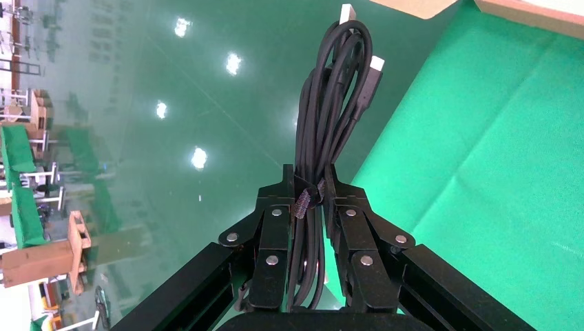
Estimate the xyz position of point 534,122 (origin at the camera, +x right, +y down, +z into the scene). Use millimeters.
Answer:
(270, -52, 331)

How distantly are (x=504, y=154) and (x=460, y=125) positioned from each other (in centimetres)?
6.1

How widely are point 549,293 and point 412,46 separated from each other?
1.118 feet

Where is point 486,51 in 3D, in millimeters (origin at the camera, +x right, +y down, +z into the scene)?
(231, -141, 354)

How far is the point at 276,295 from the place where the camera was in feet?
0.270

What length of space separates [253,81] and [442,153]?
15.71 inches

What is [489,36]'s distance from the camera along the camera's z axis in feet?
1.152

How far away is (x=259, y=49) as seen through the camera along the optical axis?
0.606 m

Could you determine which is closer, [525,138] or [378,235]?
[378,235]

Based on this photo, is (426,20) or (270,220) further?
(426,20)

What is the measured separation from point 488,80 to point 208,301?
399 mm

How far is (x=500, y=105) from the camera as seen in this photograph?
0.350 metres

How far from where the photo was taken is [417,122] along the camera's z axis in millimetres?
414

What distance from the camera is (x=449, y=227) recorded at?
0.398m

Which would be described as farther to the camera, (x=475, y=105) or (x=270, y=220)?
(x=475, y=105)

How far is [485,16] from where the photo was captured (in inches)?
13.87

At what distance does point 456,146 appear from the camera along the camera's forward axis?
38.4cm

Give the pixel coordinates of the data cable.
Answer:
[337, 89]
